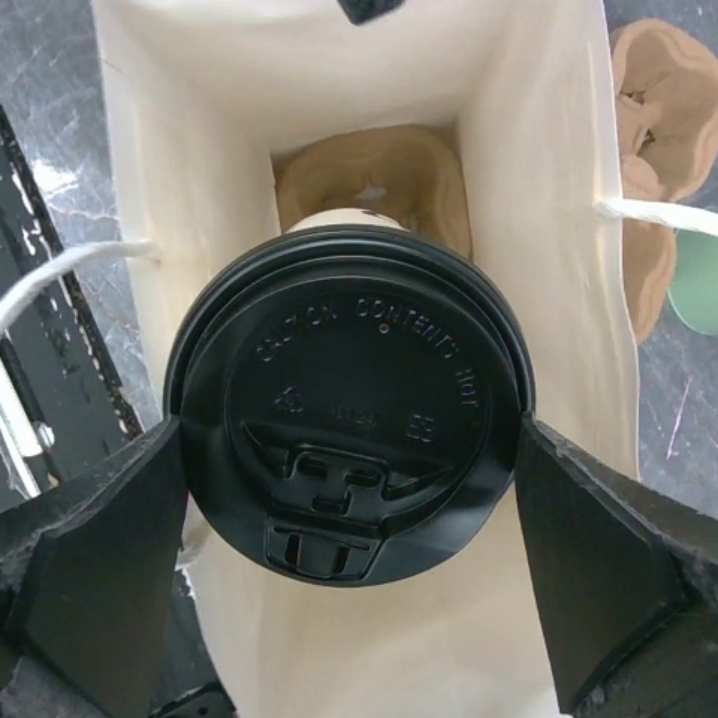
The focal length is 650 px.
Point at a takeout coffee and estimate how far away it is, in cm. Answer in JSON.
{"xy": [350, 395], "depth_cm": 14.3}
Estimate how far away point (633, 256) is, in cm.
44.1
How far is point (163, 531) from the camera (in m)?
0.123
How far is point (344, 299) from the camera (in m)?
0.135
